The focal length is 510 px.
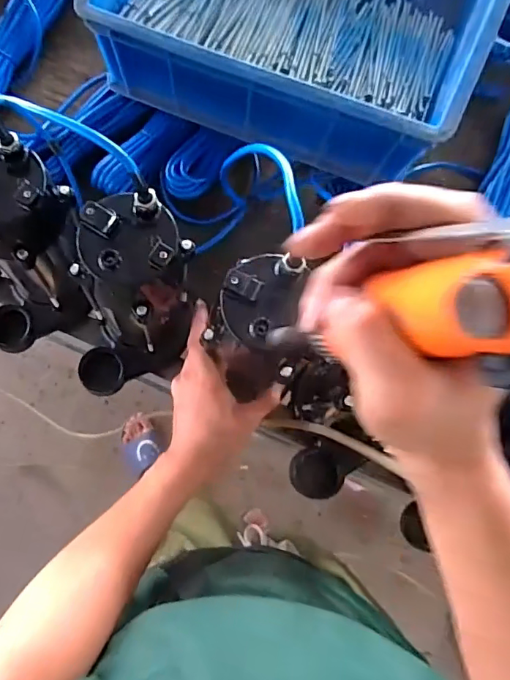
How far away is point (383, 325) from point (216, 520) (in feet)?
1.653

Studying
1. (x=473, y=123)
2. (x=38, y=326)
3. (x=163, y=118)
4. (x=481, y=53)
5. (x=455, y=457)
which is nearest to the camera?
(x=455, y=457)

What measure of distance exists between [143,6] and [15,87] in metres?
0.225

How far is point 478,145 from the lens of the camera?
81.0 centimetres

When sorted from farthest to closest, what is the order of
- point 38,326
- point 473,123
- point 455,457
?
point 473,123 > point 38,326 > point 455,457

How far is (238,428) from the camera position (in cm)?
50.0

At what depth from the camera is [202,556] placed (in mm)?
491

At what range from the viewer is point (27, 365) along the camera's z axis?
4.482 ft

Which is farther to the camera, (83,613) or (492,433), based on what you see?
(83,613)

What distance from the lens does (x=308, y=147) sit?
2.114 ft

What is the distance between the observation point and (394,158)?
1.938 feet

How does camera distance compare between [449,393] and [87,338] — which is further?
[87,338]

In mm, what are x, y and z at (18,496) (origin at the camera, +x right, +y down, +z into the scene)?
(-705, 461, 1383)

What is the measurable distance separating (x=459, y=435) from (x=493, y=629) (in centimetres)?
12.8

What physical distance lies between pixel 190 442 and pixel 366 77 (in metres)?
0.445

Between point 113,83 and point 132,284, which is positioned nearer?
point 132,284

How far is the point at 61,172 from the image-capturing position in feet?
2.067

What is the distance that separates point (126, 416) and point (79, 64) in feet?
3.088

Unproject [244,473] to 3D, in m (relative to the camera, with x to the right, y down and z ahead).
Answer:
(-0.050, 0.383, 1.453)

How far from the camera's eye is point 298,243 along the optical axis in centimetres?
21.9

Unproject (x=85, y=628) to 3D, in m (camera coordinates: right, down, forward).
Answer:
(-0.134, 0.223, 0.370)

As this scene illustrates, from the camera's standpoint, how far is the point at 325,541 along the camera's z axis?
1.419 metres

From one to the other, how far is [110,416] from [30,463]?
0.277 metres
